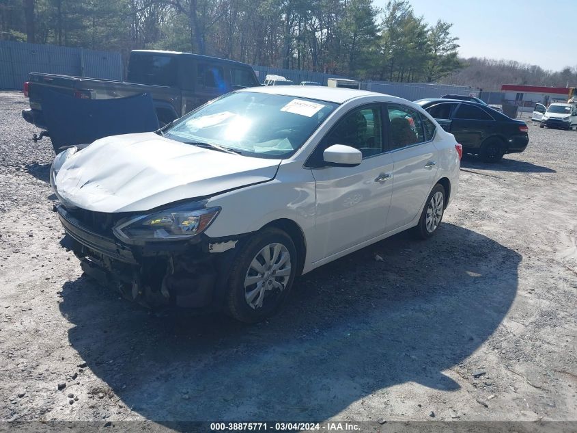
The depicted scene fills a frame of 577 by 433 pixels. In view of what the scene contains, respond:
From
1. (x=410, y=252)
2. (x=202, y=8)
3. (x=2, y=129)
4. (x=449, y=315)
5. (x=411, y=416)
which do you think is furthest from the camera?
(x=202, y=8)

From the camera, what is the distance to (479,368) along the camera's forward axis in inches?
137

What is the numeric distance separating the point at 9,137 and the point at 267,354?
32.8 feet

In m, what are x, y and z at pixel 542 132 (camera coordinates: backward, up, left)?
(-28.47, 5.07, -15.34)

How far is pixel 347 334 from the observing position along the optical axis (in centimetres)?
377

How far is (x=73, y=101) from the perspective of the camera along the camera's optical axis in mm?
7086

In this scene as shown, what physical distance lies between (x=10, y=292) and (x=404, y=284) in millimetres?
3630

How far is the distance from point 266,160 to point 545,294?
331cm

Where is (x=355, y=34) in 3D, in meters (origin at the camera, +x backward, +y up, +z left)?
(-44.66, 17.21, -6.34)

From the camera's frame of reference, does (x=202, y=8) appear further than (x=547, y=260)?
Yes

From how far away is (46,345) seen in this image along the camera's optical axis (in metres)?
3.31

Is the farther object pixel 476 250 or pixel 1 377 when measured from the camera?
pixel 476 250

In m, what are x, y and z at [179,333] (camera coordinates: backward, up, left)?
(-3.57, -0.89, 0.82)

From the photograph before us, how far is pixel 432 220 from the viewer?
20.2ft

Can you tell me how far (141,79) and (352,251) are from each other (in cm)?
734

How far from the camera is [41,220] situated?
18.6 feet

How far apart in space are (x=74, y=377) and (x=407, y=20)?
52111 millimetres

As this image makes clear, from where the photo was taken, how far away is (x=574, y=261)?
5.94 meters

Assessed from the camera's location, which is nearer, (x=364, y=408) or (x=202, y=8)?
(x=364, y=408)

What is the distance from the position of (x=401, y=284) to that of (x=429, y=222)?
1.57 metres

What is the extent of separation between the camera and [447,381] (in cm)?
328

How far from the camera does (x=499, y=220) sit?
24.6ft

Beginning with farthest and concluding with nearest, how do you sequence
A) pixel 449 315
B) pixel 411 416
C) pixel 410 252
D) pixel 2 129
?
pixel 2 129 > pixel 410 252 > pixel 449 315 > pixel 411 416
